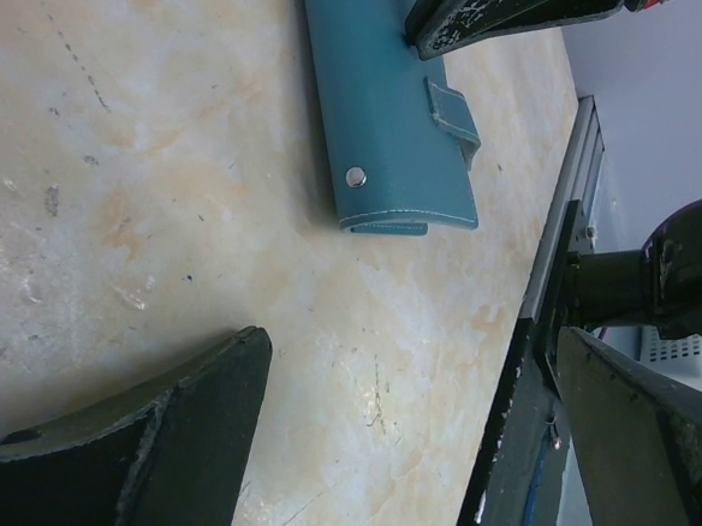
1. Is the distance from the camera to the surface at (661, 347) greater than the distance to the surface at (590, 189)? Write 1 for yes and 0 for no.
1
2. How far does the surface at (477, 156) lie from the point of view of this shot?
Around 12.1in.
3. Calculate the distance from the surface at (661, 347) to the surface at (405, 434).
Around 24.9in.
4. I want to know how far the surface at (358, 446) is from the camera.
Around 7.6in.
